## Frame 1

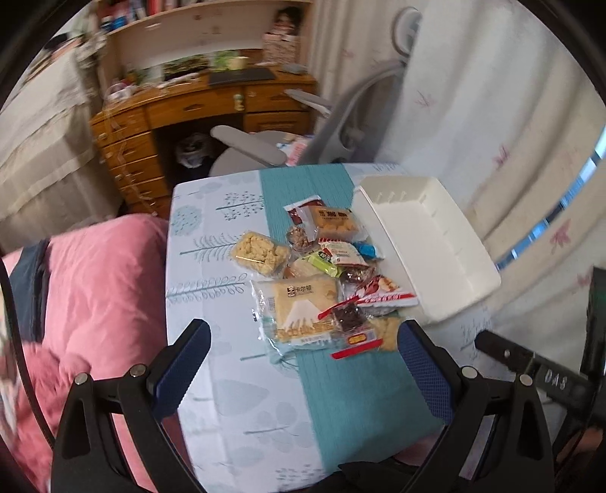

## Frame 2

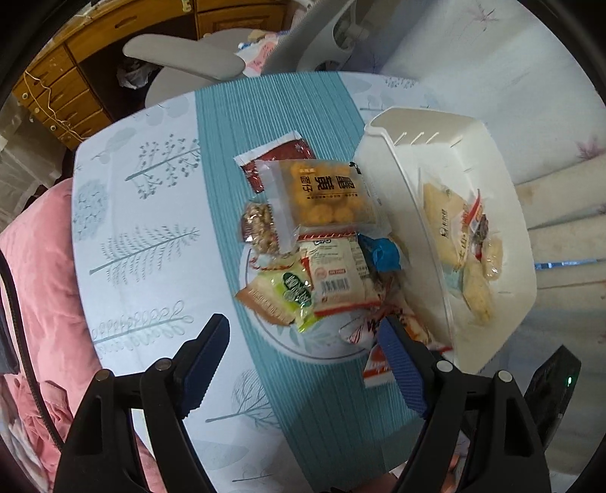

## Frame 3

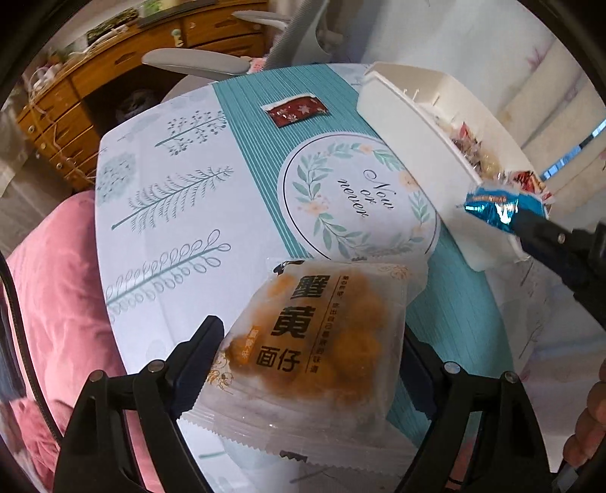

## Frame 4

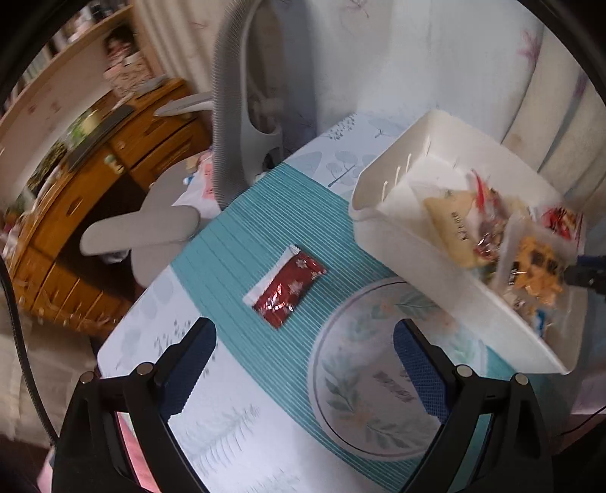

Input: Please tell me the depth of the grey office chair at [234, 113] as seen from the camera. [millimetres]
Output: 253
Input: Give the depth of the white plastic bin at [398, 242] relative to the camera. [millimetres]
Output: 195
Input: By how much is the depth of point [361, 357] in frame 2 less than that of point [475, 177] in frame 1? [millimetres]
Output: 138
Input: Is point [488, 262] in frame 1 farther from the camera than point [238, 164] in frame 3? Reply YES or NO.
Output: YES
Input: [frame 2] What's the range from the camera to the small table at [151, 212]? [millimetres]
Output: 230
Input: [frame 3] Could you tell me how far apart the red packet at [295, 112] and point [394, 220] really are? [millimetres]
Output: 196
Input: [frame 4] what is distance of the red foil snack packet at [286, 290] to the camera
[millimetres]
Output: 243
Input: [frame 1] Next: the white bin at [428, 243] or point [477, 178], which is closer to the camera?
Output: point [477, 178]
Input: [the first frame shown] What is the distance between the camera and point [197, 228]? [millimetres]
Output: 465
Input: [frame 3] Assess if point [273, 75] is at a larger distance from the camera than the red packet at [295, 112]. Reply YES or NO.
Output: YES
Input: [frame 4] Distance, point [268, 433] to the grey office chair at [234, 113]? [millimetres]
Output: 378
